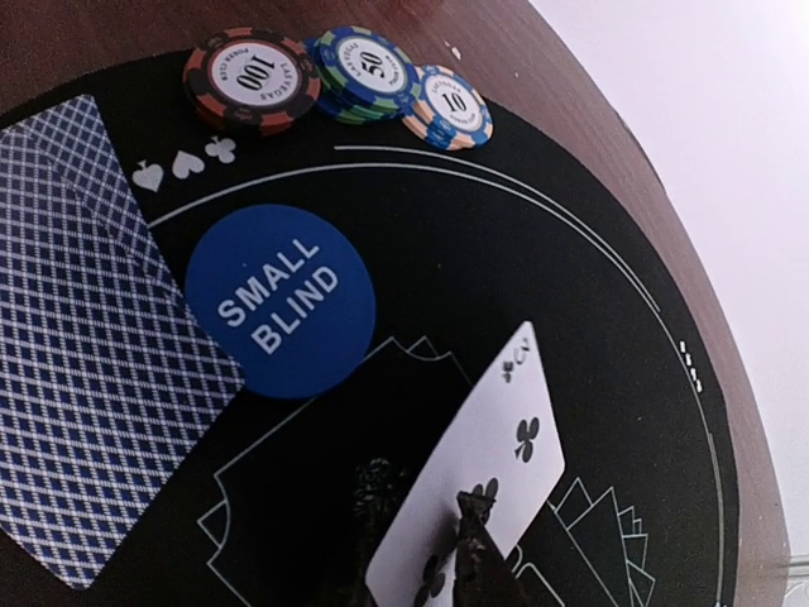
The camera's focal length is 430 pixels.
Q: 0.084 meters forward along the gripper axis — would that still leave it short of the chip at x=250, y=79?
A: No
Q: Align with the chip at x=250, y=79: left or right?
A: That's left.
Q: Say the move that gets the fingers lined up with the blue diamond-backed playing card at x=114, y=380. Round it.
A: About 0.06 meters to the left and 0.04 meters up.
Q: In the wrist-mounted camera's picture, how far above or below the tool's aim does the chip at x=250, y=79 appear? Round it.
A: Target offset 0.10 meters up.
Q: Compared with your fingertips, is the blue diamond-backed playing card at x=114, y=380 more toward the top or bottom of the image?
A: The blue diamond-backed playing card at x=114, y=380 is nearer the top of the image than the fingertips.
